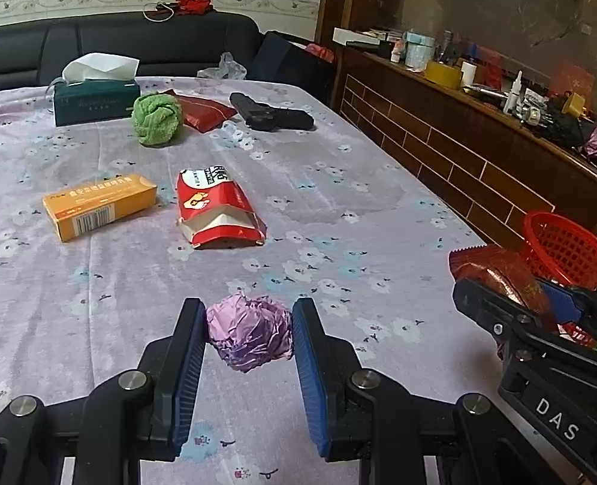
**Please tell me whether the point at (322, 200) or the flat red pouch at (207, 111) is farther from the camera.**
The flat red pouch at (207, 111).

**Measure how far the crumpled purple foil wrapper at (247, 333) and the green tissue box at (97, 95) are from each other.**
52.8cm.

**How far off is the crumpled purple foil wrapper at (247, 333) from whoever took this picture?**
10.4cm.

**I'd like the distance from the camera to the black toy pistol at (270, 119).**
56.2cm.

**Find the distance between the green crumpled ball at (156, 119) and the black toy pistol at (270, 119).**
19.4cm.

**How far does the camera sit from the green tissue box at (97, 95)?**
46.9cm.

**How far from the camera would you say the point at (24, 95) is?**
49.4cm.

